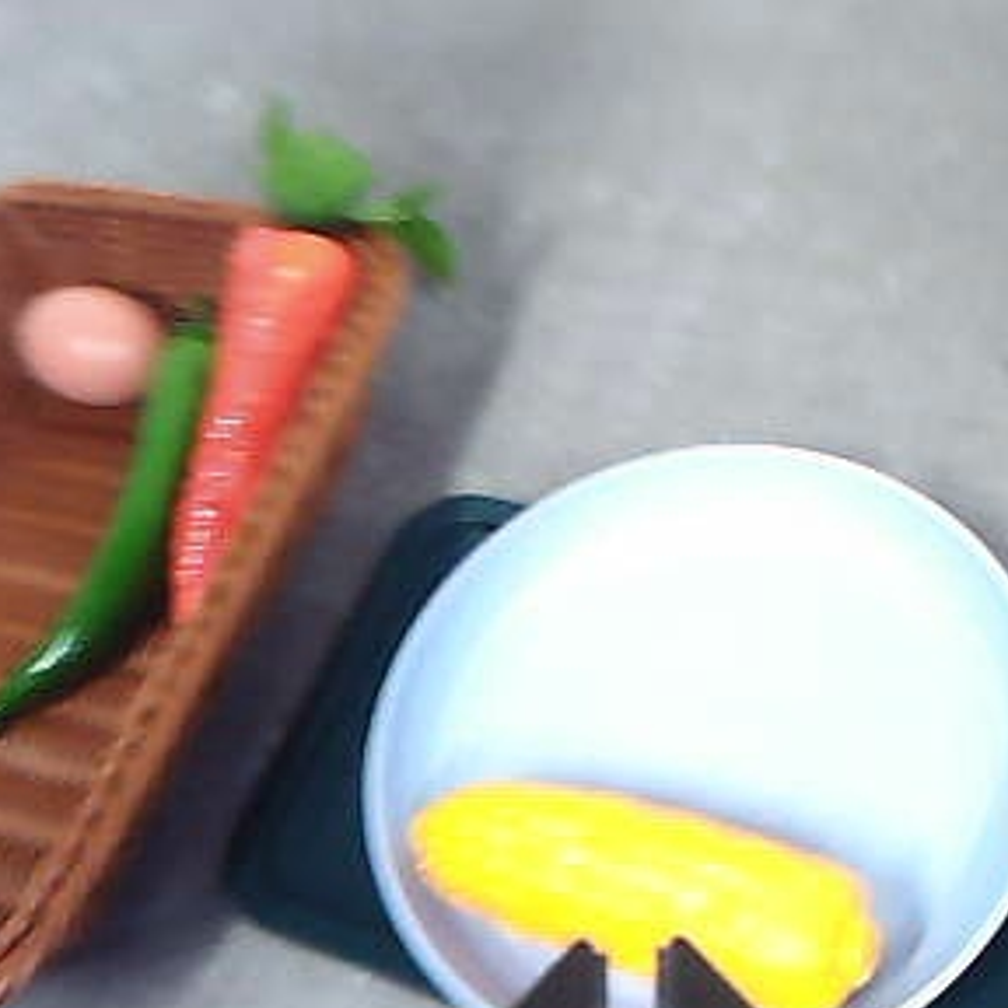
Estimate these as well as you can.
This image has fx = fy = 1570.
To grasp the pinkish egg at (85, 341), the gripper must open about 5.0 cm.
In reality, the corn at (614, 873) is 4.2 cm wide.
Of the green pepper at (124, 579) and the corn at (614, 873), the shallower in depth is the corn.
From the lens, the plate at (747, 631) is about 48.6 cm away.
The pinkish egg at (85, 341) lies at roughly 56.6 cm from the camera.
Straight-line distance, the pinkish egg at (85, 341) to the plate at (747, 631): 26.5 cm.
